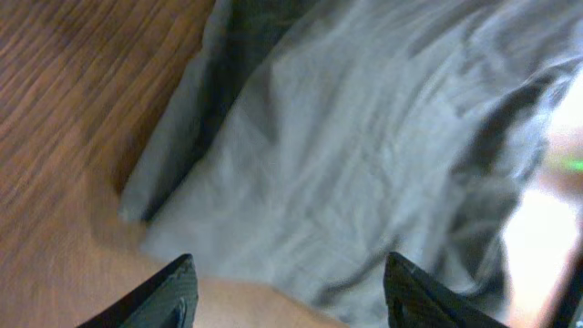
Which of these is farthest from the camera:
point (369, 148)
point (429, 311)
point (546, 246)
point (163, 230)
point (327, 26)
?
point (546, 246)

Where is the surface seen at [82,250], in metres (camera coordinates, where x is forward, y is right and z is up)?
(0.144, -0.103, -0.042)

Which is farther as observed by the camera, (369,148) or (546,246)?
(546,246)

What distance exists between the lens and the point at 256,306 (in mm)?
187

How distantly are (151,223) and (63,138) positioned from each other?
5.7 centimetres

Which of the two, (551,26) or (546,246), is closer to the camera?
(551,26)

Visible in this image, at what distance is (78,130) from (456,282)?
291mm

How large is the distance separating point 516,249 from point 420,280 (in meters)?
0.316

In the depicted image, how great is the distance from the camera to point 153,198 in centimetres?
15.4

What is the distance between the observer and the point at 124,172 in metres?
0.147

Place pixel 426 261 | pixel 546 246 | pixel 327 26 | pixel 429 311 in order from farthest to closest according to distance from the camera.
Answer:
1. pixel 546 246
2. pixel 426 261
3. pixel 327 26
4. pixel 429 311

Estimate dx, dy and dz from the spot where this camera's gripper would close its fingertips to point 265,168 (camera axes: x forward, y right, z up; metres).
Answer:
(0.084, -0.015, 0.032)

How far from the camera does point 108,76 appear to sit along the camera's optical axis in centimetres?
14.0

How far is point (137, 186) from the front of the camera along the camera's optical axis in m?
0.150

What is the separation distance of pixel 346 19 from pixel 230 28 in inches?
3.05

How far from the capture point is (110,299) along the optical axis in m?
0.152

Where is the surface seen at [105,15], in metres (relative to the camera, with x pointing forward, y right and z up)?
(0.136, -0.087, 0.070)

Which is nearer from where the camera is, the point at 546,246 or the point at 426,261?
the point at 426,261

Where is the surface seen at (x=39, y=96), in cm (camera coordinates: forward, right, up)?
(13.0, -11.2, 3.0)

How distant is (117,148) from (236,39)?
0.275ft

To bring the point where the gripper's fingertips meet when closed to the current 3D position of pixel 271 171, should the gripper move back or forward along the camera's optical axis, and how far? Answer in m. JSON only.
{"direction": "forward", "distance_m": 0.086}

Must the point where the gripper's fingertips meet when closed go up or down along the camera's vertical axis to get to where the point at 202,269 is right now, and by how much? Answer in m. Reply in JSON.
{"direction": "down", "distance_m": 0.026}

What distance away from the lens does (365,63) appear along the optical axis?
0.656 feet

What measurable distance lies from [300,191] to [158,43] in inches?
4.52

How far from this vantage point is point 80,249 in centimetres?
14.3

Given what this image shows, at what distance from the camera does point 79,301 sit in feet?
0.478

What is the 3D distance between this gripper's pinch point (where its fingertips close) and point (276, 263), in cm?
9.9
